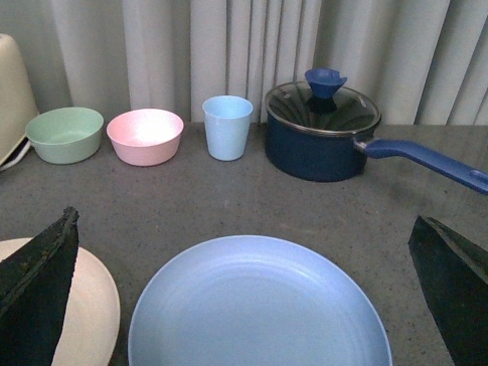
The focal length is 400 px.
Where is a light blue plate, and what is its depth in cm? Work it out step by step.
Pixel: (259, 308)
Edges: (137, 304), (371, 304)
Span in pixels = 371 - 137 = 234 px
Physical span: about 21.3 cm
Distance from the camera = focal length * physical span / span in pixels = 400 * 21.3 / 234 = 36.4 cm
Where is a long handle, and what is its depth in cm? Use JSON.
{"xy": [435, 166], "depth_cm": 45.8}
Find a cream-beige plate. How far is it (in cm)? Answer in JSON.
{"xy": [93, 295], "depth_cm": 38.2}
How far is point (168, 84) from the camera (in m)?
0.694
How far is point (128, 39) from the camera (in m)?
0.649
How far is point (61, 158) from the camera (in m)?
0.596
